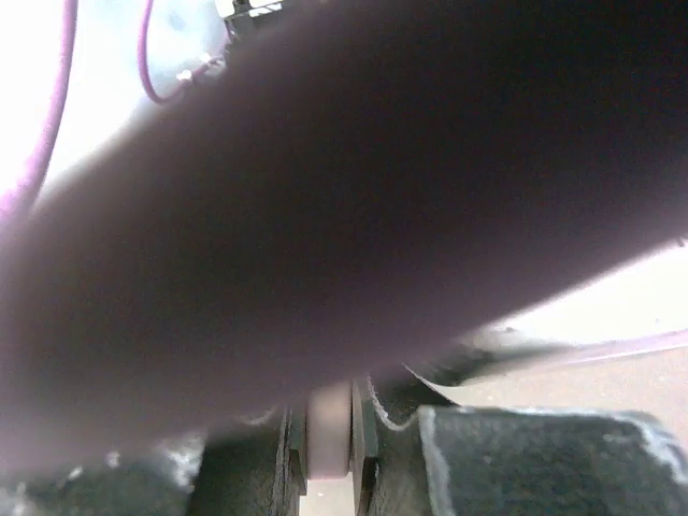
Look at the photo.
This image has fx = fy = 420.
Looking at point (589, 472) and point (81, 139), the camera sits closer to point (589, 472).
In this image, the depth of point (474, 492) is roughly 0.03 metres.
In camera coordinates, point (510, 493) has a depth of 0.03 metres.
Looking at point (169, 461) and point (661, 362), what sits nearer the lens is point (169, 461).
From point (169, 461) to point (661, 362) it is 0.52 metres.
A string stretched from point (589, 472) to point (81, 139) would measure 0.51 metres.
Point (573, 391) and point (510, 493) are 0.45 metres apart.
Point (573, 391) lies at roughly 0.41 metres from the camera.
